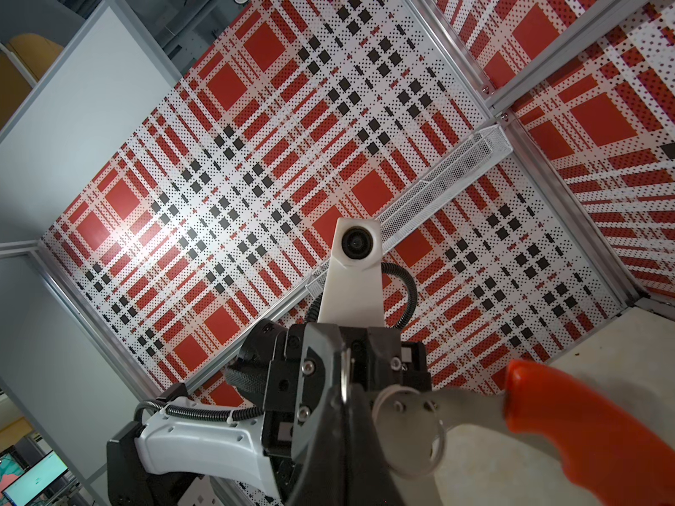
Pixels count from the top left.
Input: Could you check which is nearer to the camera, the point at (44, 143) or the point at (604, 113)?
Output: The point at (604, 113)
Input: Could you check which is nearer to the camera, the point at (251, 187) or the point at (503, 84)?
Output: The point at (503, 84)
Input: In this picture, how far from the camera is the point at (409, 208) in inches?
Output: 23.3 inches
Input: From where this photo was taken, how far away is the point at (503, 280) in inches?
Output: 24.5 inches
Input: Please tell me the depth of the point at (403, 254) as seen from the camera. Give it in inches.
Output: 25.2 inches
